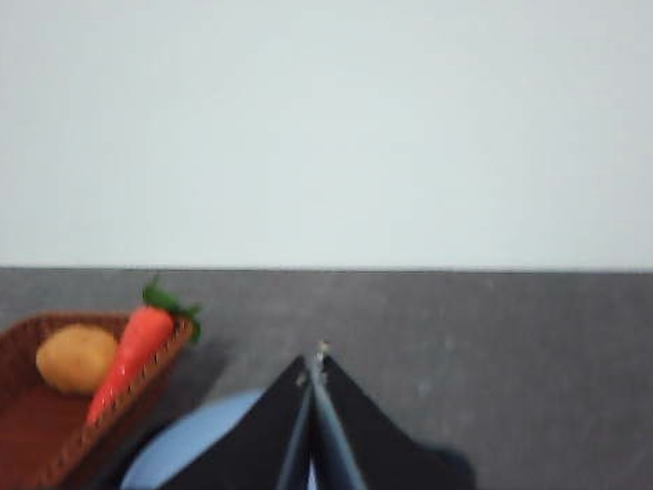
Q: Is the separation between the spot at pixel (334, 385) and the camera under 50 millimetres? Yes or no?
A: no
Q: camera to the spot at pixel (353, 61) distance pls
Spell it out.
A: seven hundred five millimetres
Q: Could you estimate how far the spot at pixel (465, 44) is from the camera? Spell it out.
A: six hundred seventy-three millimetres
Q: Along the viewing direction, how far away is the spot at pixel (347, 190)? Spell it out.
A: seven hundred fifty-nine millimetres
